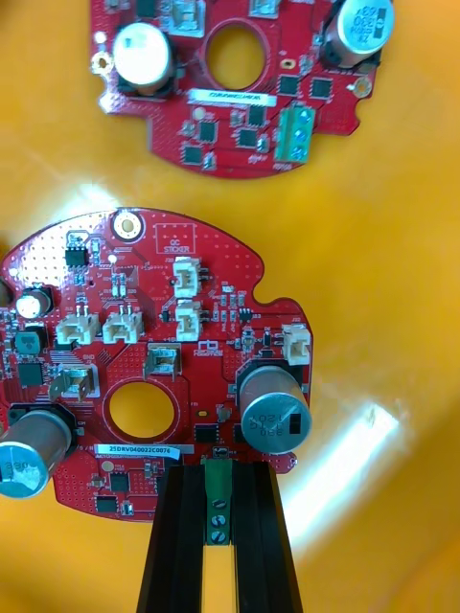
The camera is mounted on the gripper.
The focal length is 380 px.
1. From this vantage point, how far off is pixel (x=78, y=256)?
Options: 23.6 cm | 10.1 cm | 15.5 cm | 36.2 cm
10.1 cm
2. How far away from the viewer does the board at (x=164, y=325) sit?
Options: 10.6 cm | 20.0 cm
10.6 cm
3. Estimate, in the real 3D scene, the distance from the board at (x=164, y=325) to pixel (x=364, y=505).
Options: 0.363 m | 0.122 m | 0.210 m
0.122 m
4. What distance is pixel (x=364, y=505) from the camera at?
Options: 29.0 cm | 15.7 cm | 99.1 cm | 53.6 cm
15.7 cm
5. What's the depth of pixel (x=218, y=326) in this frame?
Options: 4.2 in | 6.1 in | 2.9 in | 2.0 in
4.2 in
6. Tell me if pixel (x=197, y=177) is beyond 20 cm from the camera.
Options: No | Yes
No
